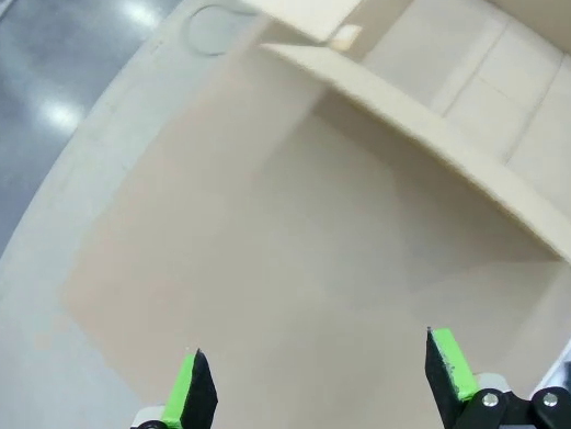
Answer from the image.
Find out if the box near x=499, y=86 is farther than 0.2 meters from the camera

yep

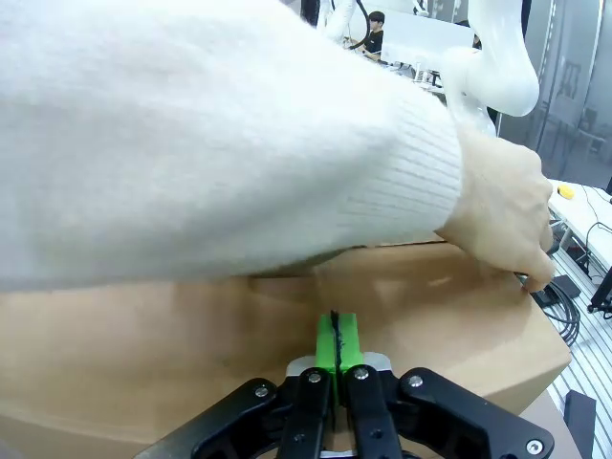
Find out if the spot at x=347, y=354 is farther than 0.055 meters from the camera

yep

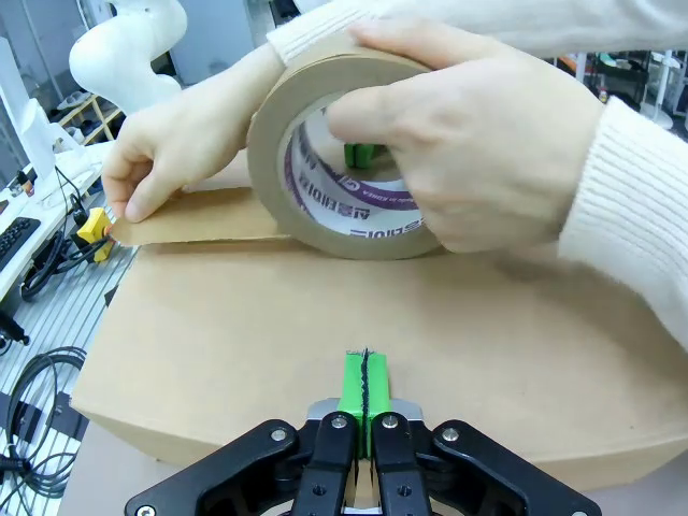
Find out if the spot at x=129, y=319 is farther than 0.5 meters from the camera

nope

